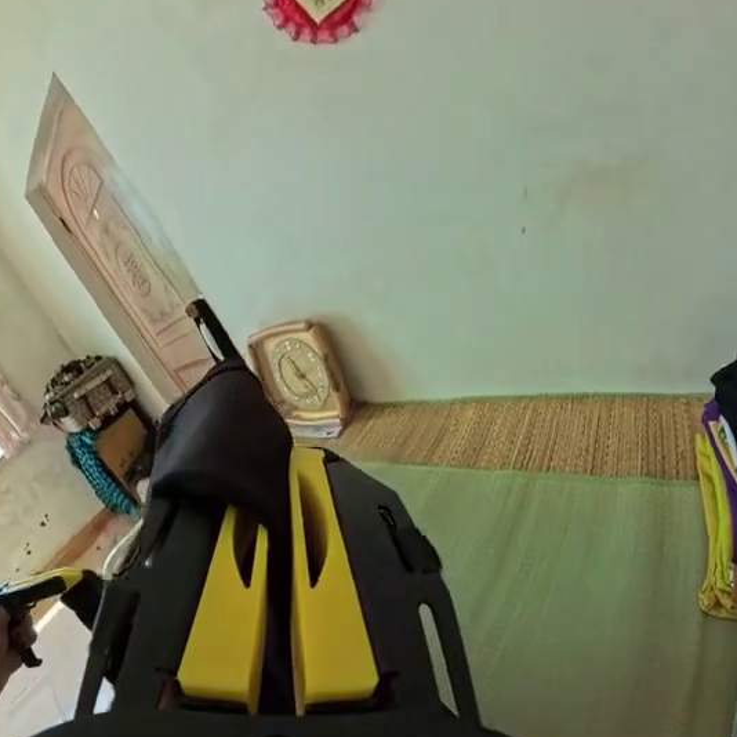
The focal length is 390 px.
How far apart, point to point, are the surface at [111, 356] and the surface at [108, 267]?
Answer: Close to 0.76 m.
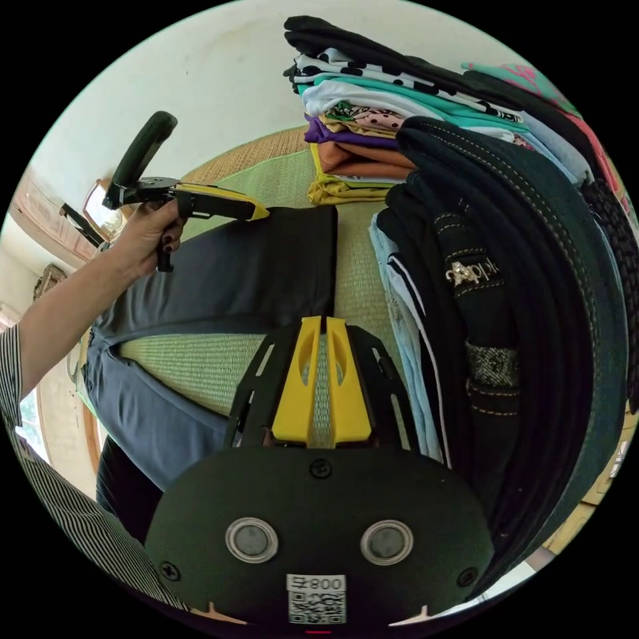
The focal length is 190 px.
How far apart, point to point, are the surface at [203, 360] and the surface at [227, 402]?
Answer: Close to 0.06 m.
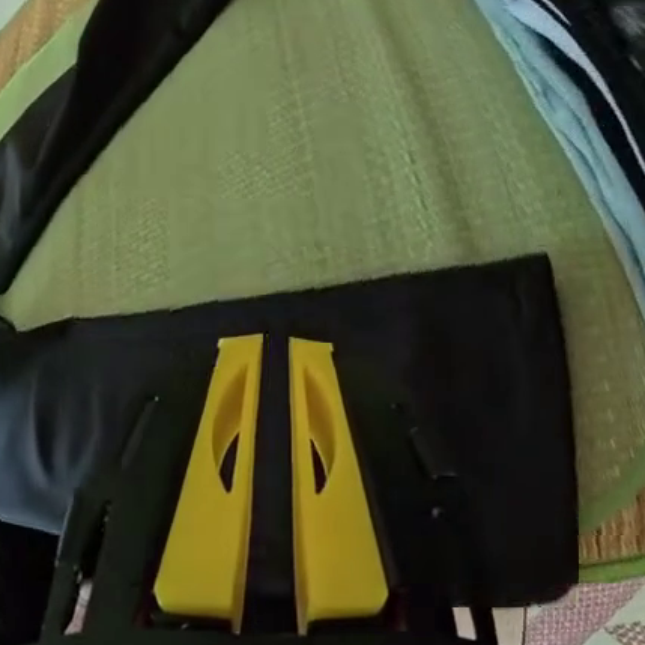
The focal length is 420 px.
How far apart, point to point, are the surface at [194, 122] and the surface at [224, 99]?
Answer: Close to 0.04 m.
